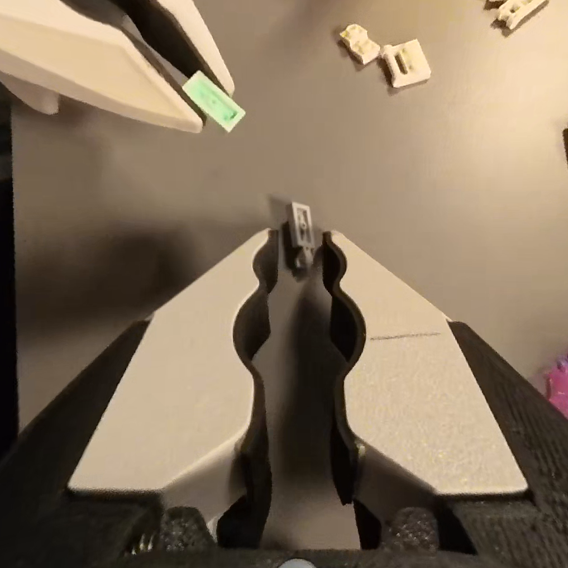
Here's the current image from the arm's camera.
<question>Camera-to-pixel (432, 260) range?</question>
<answer>14.7 centimetres</answer>
<question>Tell me the distance from the viewpoint to pixel (269, 421).</question>
<answer>14.3 centimetres</answer>
<question>need distance pixel (266, 281) to pixel (380, 13)</question>
<answer>12.7 centimetres</answer>
<question>How far into the scene is pixel (230, 2), counting from the camera?</question>
<answer>19.0 centimetres</answer>
